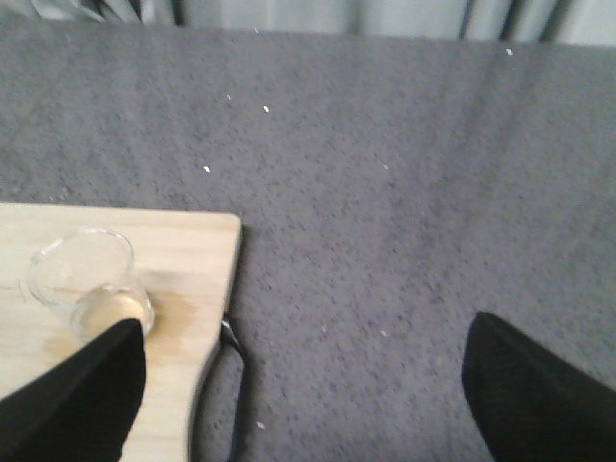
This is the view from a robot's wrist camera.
The board near 185,249, relative to the gripper: left side or right side? Left
In gripper-forward terms, how far away is the board near 185,249 from the tips, in m? Around 0.193 metres
